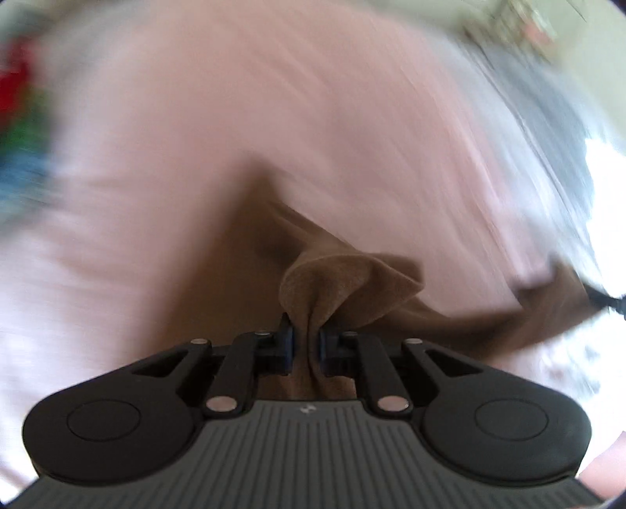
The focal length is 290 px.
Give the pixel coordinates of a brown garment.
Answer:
(351,286)

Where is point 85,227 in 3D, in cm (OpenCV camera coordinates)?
(-24.2, -2.7, 25.5)

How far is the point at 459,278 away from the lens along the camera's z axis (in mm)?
296

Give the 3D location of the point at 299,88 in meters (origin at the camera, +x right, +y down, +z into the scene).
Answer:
(-0.008, -0.263, 0.416)

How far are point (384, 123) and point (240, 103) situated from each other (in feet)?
0.723

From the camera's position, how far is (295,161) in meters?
0.340

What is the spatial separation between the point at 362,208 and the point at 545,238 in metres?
0.357

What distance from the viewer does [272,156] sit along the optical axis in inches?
13.37

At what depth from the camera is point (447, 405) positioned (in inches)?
2.18

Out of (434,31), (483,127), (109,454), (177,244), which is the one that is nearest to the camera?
(109,454)

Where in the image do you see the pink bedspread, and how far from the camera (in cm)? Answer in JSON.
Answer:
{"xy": [196, 137], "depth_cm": 33.7}

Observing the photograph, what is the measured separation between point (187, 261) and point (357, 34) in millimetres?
687

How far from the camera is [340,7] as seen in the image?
2.224 ft

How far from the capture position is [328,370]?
0.099 meters

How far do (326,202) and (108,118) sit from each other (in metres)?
0.356

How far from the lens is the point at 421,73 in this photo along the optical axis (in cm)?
53.4

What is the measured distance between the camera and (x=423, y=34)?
2.323 ft

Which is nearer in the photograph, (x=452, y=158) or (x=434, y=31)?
(x=452, y=158)

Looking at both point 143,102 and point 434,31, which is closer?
point 143,102
